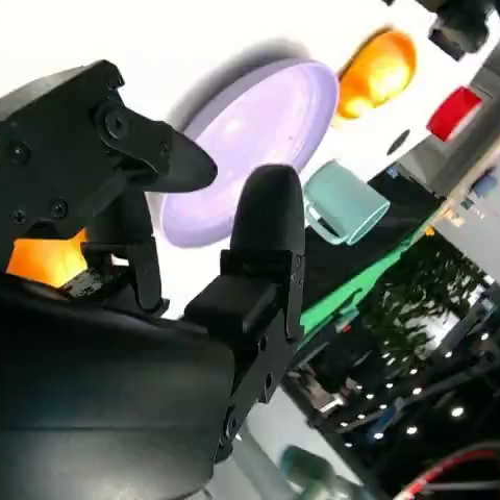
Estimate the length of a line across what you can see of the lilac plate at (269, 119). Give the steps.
Physical size: about 17.2 cm
Edge pixels: (162, 221), (329, 68)
Size in pixels = sqrt((329 - 162)^2 + (221 - 68)^2) = 226 px
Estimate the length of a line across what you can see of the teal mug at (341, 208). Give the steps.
Physical size: about 10.7 cm
Edge pixels: (308, 181), (369, 230)
Size in pixels = sqrt((369 - 308)^2 + (230 - 181)^2) = 78 px
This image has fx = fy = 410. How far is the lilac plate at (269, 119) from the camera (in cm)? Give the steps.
Depth = focal length * physical size / size in pixels = 410 * 17.2 / 226 = 31.2 cm
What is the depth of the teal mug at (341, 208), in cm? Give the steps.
Depth = focal length * physical size / size in pixels = 410 * 10.7 / 78 = 56.2 cm
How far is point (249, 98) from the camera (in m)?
0.30
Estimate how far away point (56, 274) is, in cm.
26.8
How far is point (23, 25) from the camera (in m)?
0.16
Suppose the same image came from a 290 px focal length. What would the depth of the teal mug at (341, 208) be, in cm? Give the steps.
Depth = focal length * physical size / size in pixels = 290 * 10.7 / 78 = 39.8 cm
